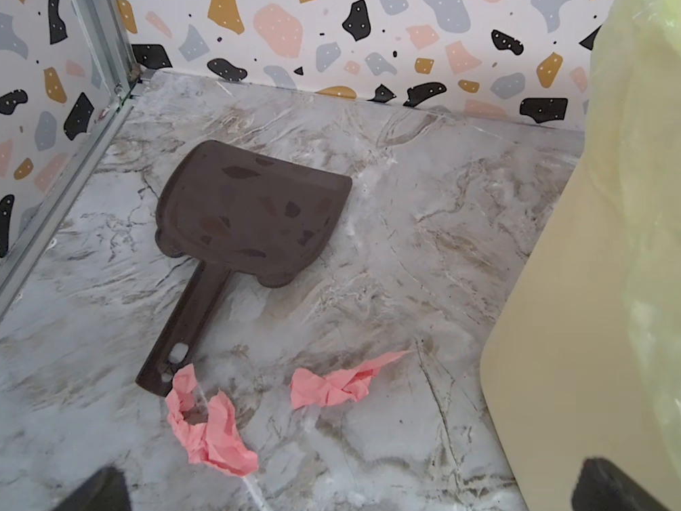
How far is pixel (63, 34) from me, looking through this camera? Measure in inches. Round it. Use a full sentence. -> From where the picture was taken, pixel (63, 34) is about 19 in away.
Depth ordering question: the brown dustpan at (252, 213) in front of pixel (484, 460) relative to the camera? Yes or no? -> no
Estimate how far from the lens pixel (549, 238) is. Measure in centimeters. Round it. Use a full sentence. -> Pixel (549, 238) has a depth from the camera of 23 cm.
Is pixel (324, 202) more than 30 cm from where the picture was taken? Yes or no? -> yes
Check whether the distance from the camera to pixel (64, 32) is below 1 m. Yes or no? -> yes
